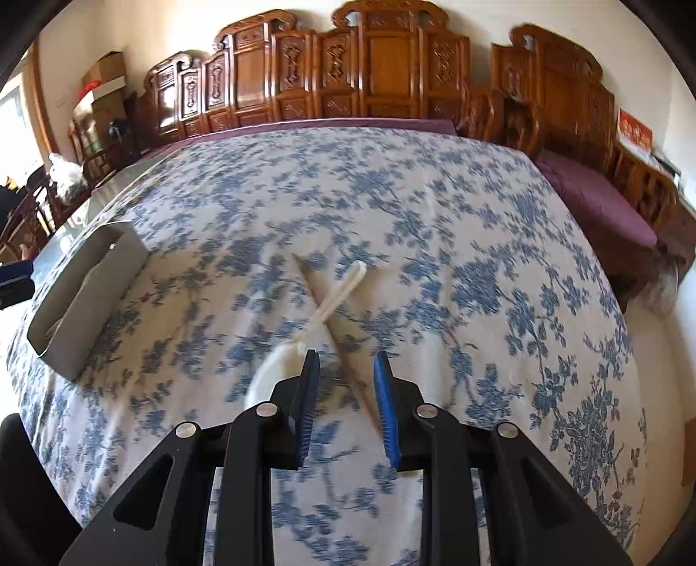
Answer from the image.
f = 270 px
Question: camera to the surface at column 364, row 340 distance pls
Tell me briefly.
Answer: Close to 0.193m.

Question: how far is it the surface at column 522, row 208 to the surface at column 364, row 340
Tell me briefly.
Answer: Around 0.299m.

Question: Would the surface at column 144, row 345 be farther from the viewpoint than the surface at column 522, row 208?
Answer: No

Question: What's farther from the viewpoint: the surface at column 323, row 446 or the surface at column 371, row 372? Tell me briefly.
Answer: The more distant is the surface at column 371, row 372.

Question: Which is nearer in depth, the surface at column 215, row 90 or the surface at column 280, row 476? Tell me briefly.
Answer: The nearer one is the surface at column 280, row 476.

